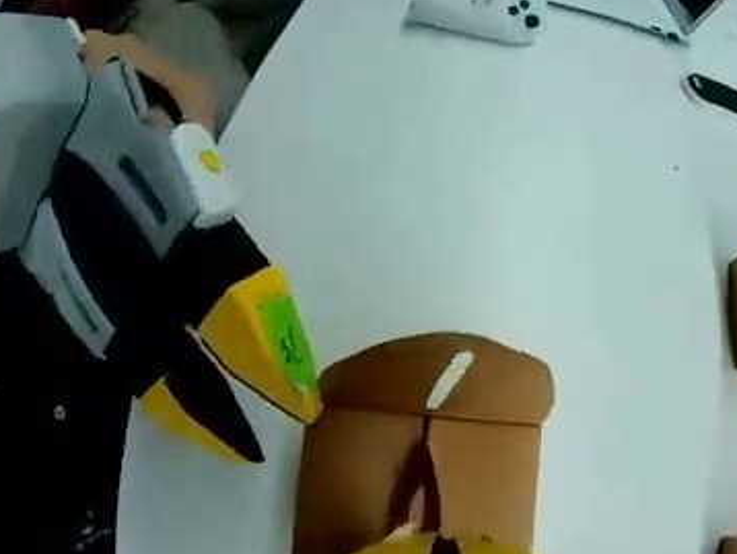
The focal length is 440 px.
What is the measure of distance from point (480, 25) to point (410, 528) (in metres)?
0.41

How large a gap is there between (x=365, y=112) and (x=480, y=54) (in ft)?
0.44

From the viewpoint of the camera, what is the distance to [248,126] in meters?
0.34

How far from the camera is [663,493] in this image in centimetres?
20.8

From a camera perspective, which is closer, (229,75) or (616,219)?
(616,219)

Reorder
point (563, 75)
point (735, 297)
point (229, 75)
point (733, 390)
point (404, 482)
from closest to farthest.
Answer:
point (404, 482) → point (733, 390) → point (735, 297) → point (563, 75) → point (229, 75)

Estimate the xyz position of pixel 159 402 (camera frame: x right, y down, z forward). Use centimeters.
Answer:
(-7.7, 4.2, 14.0)

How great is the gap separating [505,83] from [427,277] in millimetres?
206

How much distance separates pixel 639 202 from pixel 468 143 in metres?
0.14

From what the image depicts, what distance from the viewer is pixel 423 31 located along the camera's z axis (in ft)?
1.26

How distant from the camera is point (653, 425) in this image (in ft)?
0.74

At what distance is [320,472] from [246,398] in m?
0.11

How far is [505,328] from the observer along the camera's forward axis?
0.854 feet

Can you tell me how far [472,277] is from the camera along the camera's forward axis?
275 mm

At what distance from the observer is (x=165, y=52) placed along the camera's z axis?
2.081 feet

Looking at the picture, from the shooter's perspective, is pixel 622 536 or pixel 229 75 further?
pixel 229 75

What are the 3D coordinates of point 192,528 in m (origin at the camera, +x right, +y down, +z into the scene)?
(-0.115, 0.147, 0.220)

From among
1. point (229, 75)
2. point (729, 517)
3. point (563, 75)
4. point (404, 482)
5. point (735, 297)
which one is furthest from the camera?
point (229, 75)

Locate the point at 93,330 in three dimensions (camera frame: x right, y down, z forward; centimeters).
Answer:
(-10.6, 1.6, 14.2)

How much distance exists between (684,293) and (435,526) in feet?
0.85

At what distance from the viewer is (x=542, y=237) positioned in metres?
0.28

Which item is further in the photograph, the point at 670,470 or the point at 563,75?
the point at 563,75

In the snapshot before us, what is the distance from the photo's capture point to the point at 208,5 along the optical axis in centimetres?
74.4
